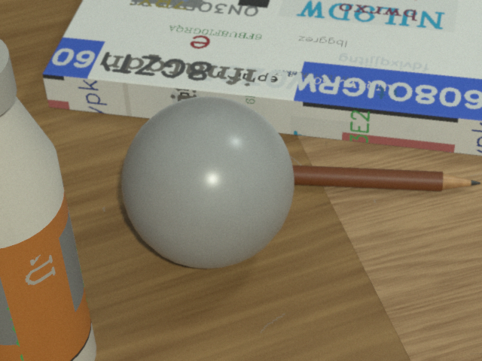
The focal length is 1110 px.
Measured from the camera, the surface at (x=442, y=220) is 455 mm away.
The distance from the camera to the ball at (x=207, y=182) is 395 mm.
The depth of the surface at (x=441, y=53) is 502 mm.
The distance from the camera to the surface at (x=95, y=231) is 458 mm.
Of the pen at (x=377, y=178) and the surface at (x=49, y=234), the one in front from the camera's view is the surface at (x=49, y=234).
